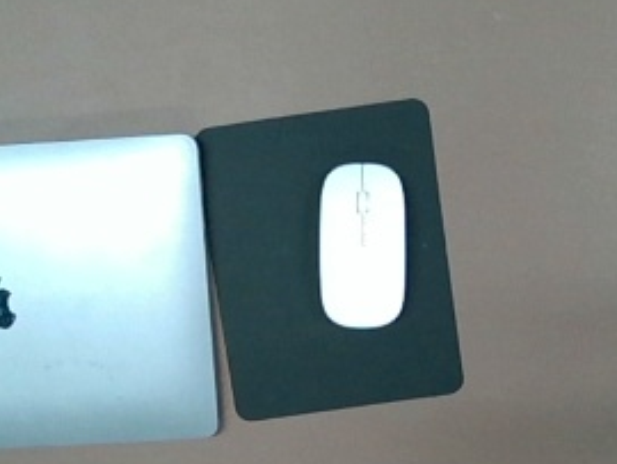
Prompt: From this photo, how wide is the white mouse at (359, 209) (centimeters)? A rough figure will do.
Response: 6 centimeters

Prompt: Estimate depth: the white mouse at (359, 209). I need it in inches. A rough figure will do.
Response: 24 inches

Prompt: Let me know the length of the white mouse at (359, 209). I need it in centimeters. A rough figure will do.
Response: 11 centimeters

